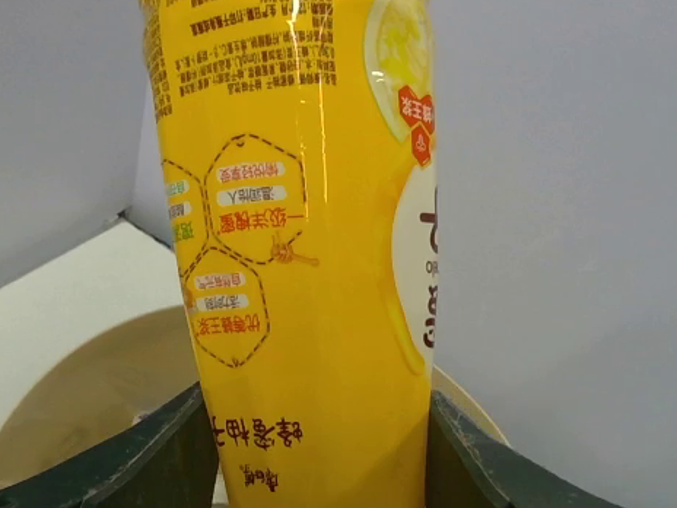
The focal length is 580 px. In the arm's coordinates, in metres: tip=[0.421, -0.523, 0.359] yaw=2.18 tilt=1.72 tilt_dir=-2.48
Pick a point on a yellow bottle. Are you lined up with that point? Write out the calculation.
Yellow bottle: at (293, 101)
Going straight down, the gripper lands at: (319, 401)
Error right in the image: about -0.028 m
Error up in the image: about -0.003 m
Image right, in the arm's axes = (cos(yaw), sin(yaw)) = (cos(2.18), sin(2.18)) = (-0.572, 0.820)
Image up, in the arm's axes = (-sin(yaw), cos(yaw)) = (-0.820, -0.572)
Move = error right * image right + error up * image up = -0.028 * (-0.572, 0.820) + (-0.003) * (-0.820, -0.572) = (0.018, -0.021) m
Target = tip + move = (0.421, -0.523) + (0.018, -0.021) = (0.439, -0.544) m
Distance to move = sqrt(0.018^2 + (-0.021)^2) = 0.028 m
Lined up (within 0.02 m)? 0.028 >= 0.02, so no
